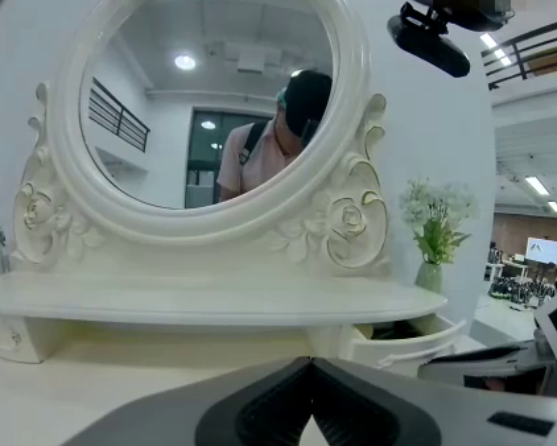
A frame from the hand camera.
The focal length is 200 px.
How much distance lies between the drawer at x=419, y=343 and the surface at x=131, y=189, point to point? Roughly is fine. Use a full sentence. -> Going straight from the drawer at x=419, y=343 to the surface at x=131, y=189 covers 441 mm.
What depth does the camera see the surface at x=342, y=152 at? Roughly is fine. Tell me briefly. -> The surface at x=342, y=152 sits 295 mm from the camera.
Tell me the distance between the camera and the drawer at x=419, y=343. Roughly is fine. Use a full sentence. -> Seen from the camera, the drawer at x=419, y=343 lies at a depth of 140 mm.
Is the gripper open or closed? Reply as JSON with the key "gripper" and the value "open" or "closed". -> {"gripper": "closed"}
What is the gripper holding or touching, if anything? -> Nothing that can be seen.
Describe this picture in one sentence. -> A white vanity table with an ornate mirror, an open drawer and a vase of white flowers stands in a large indoor space, with a person reflected in the mirror and a dark gripper at the bottom of the view.
